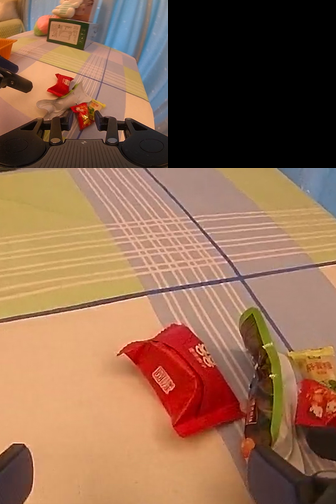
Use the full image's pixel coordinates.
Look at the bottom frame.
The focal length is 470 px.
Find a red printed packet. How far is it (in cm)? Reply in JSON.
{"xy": [326, 410], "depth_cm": 23.4}
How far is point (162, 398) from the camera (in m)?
0.241
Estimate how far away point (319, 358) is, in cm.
27.1
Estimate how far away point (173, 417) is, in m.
0.232
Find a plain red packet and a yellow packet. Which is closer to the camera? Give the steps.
Plain red packet: at (186, 381), depth ≈ 23.1 cm
Yellow packet: at (313, 364), depth ≈ 26.6 cm
Compare the depths: 23.1 < 26.6
Closer: plain red packet
